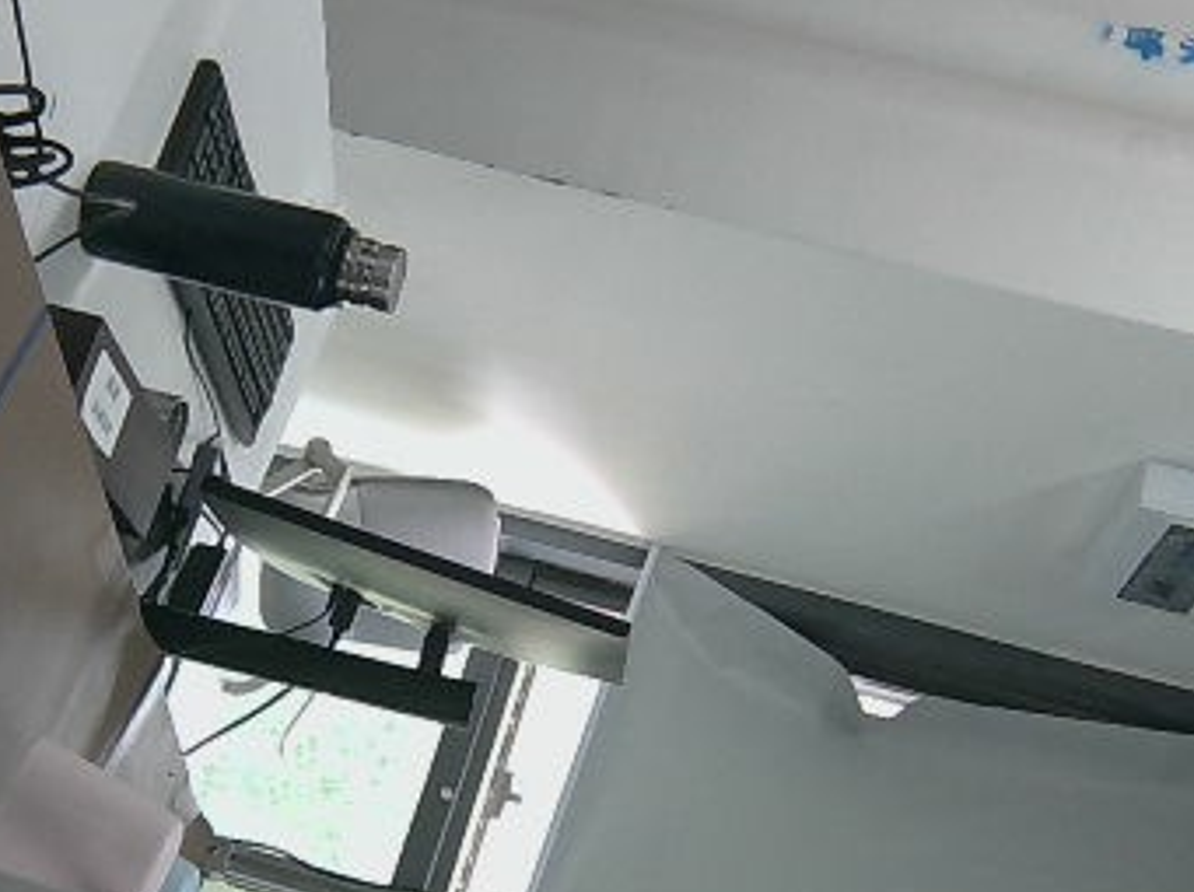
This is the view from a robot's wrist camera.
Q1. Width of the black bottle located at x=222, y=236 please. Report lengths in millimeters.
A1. 65

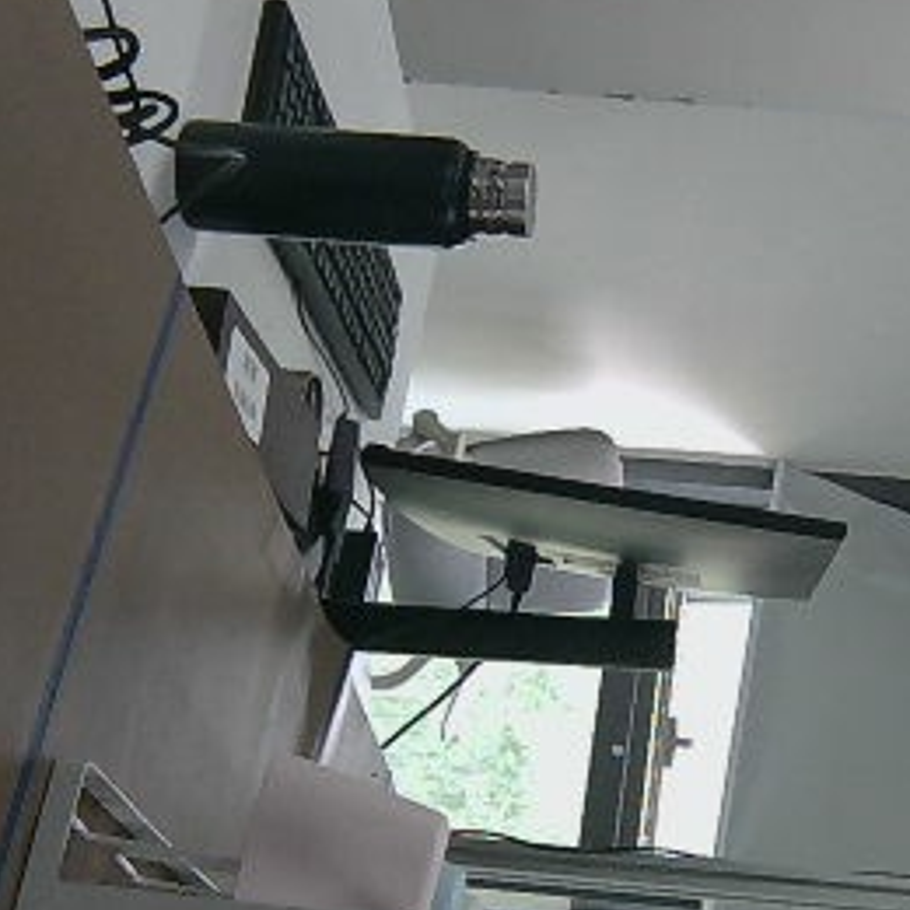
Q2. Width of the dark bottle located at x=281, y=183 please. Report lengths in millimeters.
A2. 65

